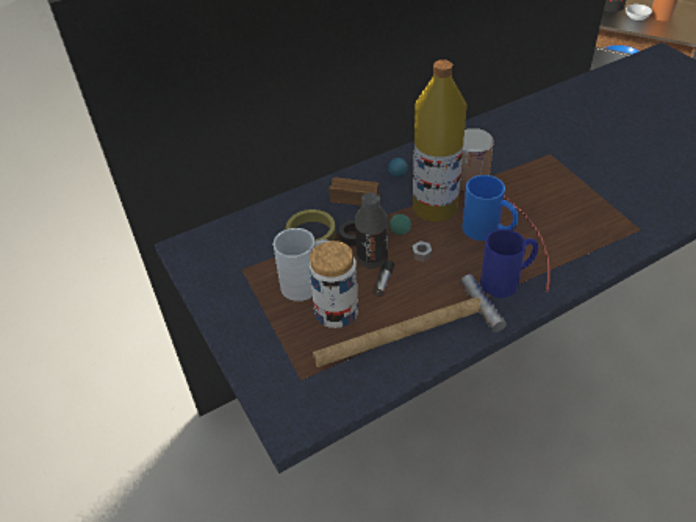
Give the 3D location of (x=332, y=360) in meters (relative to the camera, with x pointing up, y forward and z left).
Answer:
(-0.154, 1.073, 0.024)

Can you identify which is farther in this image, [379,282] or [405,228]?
[405,228]

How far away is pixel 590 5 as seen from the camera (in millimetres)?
1829

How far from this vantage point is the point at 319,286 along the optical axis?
1.063 metres

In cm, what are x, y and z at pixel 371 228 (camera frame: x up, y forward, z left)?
(5.4, 115.3, -4.0)

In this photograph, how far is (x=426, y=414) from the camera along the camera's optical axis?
2.039 meters

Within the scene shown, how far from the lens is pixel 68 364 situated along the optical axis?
2228 millimetres

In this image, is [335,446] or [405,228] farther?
[335,446]

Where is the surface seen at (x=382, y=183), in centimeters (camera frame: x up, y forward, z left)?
(15.7, 138.7, -7.0)

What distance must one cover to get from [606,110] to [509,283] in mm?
635

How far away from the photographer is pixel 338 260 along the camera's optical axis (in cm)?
105.0

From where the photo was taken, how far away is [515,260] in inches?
43.28

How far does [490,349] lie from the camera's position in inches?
43.43

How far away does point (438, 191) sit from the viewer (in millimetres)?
1245

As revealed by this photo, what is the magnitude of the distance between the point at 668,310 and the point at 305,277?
1604 mm

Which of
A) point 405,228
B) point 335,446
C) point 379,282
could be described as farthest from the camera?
point 335,446

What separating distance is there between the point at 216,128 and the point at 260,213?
252 mm

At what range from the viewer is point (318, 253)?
106.1cm

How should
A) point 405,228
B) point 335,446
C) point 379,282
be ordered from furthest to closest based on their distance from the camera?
1. point 335,446
2. point 405,228
3. point 379,282

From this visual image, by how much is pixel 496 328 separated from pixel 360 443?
39.15 inches

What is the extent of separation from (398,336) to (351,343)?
7.7 centimetres

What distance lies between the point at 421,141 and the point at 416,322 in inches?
12.54
